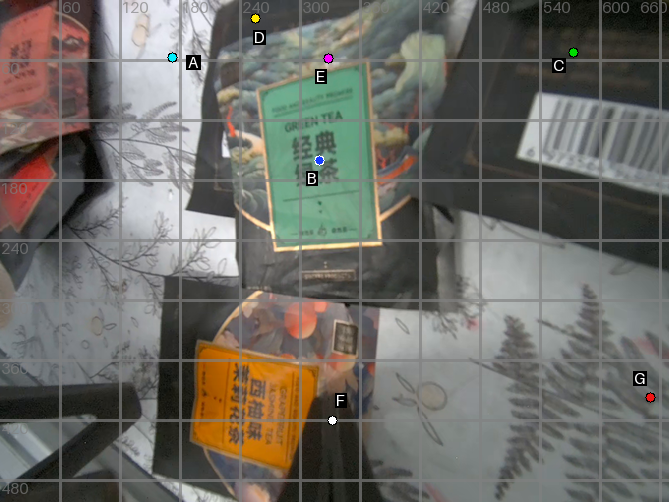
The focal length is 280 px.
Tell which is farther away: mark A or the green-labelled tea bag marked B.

mark A

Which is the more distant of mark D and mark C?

mark D

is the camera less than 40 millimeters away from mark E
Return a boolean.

false

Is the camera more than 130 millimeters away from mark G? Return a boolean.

false

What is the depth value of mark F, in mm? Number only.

80

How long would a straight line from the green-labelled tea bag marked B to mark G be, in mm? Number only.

105

